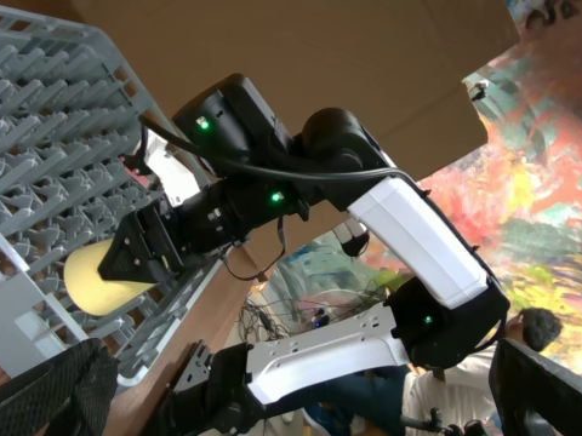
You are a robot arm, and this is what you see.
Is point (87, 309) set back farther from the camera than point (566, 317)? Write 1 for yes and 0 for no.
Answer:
0
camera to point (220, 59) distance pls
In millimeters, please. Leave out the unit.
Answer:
915
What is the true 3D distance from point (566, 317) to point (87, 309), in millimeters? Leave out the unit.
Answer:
2525
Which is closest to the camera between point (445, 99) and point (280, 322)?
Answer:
point (445, 99)
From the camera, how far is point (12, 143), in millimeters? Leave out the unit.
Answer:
526
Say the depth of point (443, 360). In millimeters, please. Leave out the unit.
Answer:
424
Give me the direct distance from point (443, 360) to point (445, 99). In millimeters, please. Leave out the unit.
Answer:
647
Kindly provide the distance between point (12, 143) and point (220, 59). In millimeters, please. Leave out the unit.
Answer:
515
